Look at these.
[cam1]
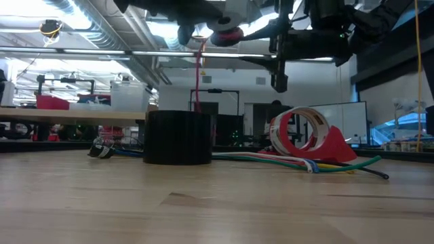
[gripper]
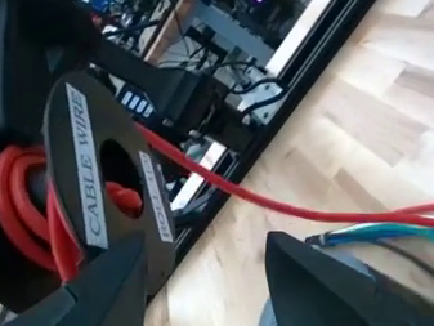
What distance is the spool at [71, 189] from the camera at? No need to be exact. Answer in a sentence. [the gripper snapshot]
The camera sees the spool at [71, 189] at a depth of 0.1 m.
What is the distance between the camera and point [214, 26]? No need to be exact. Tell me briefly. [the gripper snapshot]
From the lens, point [214, 26] is about 2.1 m away.
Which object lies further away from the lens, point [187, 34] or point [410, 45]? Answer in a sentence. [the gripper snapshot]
Between point [187, 34] and point [410, 45], the object deeper in the scene is point [187, 34].
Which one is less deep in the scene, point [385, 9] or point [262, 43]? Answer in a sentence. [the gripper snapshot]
From the camera's viewpoint, the closer of point [385, 9] and point [262, 43] is point [385, 9].
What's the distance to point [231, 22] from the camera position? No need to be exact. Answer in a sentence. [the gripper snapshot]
From the look of it, point [231, 22] is 2.2 m from the camera.
